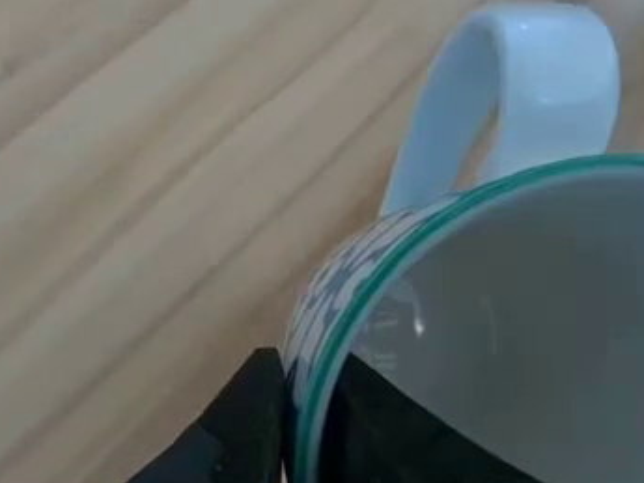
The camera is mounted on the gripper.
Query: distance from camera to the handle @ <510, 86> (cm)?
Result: 9.6 cm
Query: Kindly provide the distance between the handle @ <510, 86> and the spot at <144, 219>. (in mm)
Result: 181 mm
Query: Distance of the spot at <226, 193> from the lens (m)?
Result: 0.260 m
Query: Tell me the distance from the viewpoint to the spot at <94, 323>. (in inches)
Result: 9.0 in
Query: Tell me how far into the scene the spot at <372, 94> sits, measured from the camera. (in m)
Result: 0.296 m
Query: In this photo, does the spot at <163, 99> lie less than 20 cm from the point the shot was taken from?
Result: no
